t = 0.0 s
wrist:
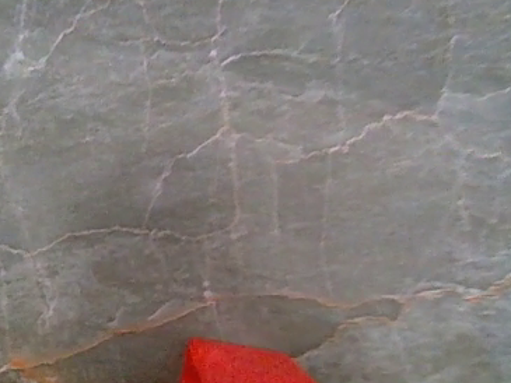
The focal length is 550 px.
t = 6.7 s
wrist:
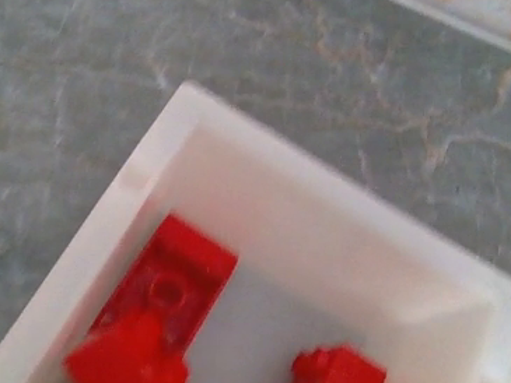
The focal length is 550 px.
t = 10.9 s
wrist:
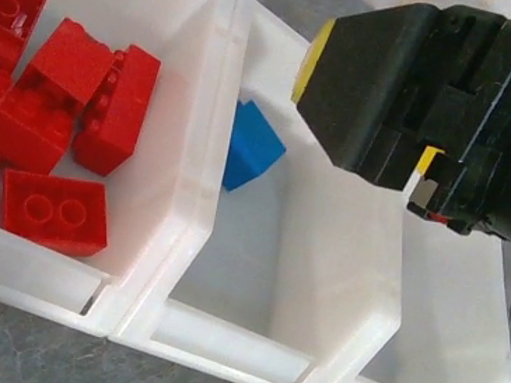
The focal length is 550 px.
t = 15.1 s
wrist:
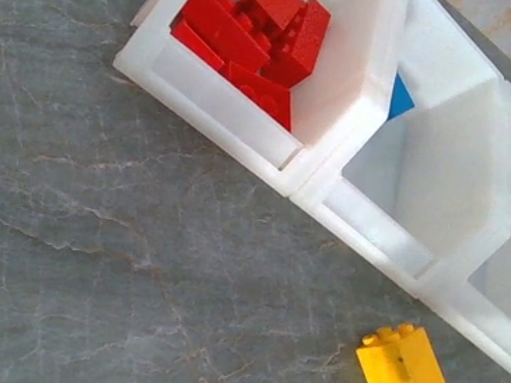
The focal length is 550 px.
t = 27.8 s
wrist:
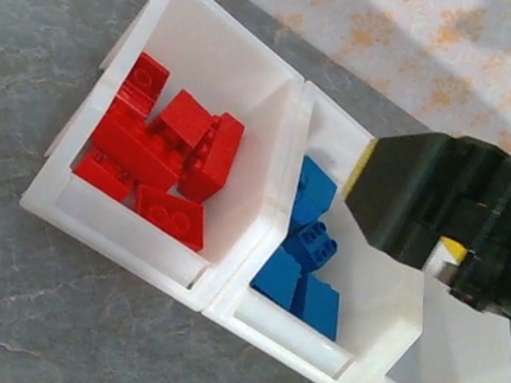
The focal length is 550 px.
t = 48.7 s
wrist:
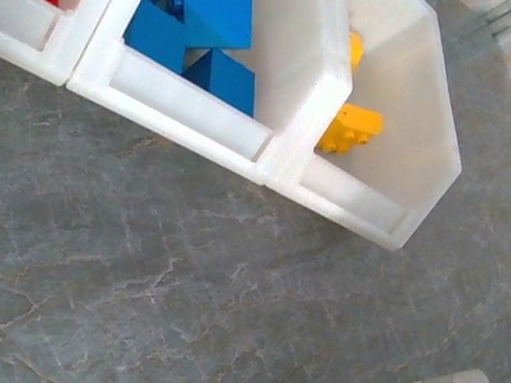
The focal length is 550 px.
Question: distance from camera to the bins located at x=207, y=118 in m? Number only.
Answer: 0.271

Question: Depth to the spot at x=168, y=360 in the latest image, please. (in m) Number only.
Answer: 0.254

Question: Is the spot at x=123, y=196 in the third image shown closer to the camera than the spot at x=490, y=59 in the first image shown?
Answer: no

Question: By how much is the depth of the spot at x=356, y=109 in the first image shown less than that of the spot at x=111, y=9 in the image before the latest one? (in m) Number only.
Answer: 0.315

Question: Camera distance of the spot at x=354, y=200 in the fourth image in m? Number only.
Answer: 0.325

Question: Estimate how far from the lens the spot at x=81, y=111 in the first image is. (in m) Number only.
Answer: 0.098

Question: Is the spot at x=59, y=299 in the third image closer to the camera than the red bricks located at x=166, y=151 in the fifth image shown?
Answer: yes

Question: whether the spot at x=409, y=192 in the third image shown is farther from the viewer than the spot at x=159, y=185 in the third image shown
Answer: yes

